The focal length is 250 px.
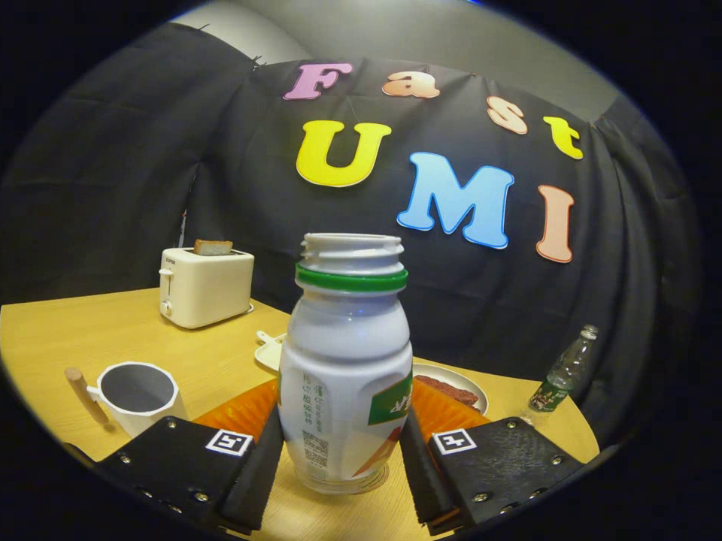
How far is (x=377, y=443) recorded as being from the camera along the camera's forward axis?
82 millimetres

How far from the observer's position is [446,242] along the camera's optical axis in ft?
2.19

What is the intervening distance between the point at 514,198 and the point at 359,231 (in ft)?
1.64

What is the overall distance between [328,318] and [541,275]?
2.531 ft

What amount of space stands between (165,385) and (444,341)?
0.69 metres

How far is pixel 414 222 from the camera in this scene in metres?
0.68

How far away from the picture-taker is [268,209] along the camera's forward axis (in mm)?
785

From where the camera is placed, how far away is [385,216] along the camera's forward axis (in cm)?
70.1

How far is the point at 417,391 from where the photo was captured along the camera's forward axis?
0.12 m

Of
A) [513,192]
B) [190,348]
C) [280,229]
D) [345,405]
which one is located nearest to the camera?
[345,405]

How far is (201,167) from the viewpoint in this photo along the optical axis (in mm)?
874

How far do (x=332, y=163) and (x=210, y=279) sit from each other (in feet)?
1.82

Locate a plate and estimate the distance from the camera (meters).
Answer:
(456,383), 0.407 meters

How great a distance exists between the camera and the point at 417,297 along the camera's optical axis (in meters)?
0.69

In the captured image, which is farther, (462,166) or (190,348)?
(462,166)

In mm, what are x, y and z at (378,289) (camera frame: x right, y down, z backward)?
(6, 7, -79)

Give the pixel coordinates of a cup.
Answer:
[138, 395]

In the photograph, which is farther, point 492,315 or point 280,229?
point 280,229

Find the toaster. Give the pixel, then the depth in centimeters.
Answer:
(206, 285), 44.2 centimeters

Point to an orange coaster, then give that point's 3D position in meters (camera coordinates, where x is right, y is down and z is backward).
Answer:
(246, 412), at (-0.052, 0.075, -0.086)

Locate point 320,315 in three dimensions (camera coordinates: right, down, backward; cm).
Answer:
(-1.3, 1.7, -8.0)
